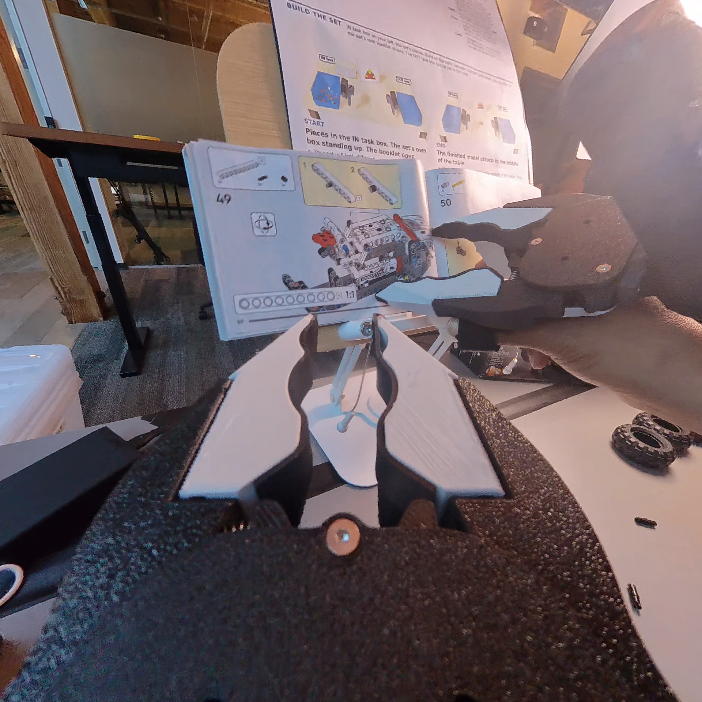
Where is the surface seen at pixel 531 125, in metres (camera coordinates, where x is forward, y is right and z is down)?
(0.453, 0.278, -0.347)

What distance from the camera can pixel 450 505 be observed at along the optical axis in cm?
6.3

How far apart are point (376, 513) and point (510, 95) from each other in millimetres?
457

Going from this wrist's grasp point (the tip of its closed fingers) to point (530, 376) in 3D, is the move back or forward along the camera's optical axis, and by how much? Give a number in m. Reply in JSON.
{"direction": "forward", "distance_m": 0.327}

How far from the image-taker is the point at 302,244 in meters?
0.216

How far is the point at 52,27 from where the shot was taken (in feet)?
7.063

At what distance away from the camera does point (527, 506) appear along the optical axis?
61 millimetres

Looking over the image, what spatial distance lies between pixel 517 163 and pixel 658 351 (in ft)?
0.898

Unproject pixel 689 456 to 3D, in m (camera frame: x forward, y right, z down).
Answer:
(0.366, 0.421, 0.131)

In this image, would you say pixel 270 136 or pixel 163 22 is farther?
pixel 163 22

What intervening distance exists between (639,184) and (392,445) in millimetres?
130

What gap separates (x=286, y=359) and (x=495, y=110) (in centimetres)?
37.0

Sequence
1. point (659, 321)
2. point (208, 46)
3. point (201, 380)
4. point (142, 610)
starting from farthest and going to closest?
point (208, 46)
point (201, 380)
point (659, 321)
point (142, 610)

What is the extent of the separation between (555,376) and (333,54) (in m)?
0.507

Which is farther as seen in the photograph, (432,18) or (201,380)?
(201,380)

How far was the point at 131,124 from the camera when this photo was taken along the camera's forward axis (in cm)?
253.8

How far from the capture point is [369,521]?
26.8cm

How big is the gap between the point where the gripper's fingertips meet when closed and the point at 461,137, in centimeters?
25.9

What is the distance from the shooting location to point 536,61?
3.655 metres

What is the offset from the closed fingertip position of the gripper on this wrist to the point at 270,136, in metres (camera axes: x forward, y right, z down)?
(0.055, -0.057, -0.136)

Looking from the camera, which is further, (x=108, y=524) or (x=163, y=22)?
(x=163, y=22)

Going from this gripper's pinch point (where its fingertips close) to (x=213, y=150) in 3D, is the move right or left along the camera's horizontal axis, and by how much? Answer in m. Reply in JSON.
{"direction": "left", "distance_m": 0.088}

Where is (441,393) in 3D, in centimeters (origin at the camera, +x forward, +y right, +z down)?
(9.0, 2.8, 1.3)

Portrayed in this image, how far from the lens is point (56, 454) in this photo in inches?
10.71

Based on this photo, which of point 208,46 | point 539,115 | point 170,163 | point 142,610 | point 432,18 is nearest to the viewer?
point 142,610

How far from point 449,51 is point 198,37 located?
363.0cm

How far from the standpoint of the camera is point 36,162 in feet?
4.979
